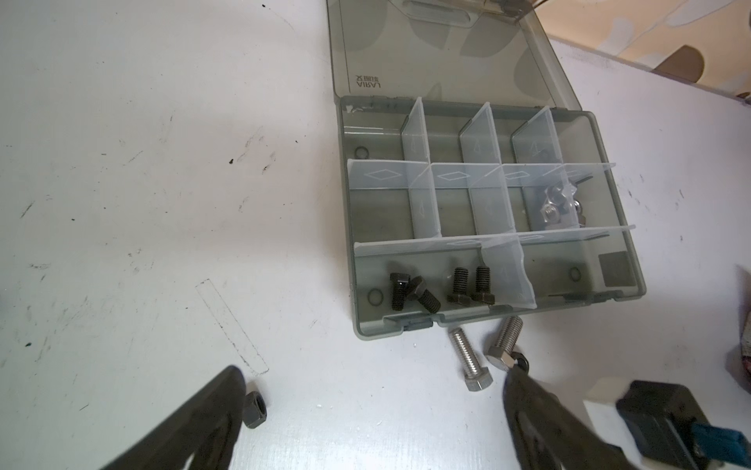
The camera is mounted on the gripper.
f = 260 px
Q1. If we only count the gripper's forward direction, how far is the black nut seen at (254, 407) from the fingertips?
A1. 5.9 cm

Q2. If we only count the gripper's forward direction, how far is the black screw seen at (418, 292) from the fingertips?
A2. 12.8 cm

Q3. Relative to the gripper, is the black nut seen at (254, 407) on the left? Return a boolean.
A3. True

Q4. left or right of the jaws: the black screw seen at (418, 292)
A4. Right

Q5. How far above or below the gripper's pointing line does the black nut seen at (254, 407) sit in the in-hand camera?
A5. Down by 10.9 cm

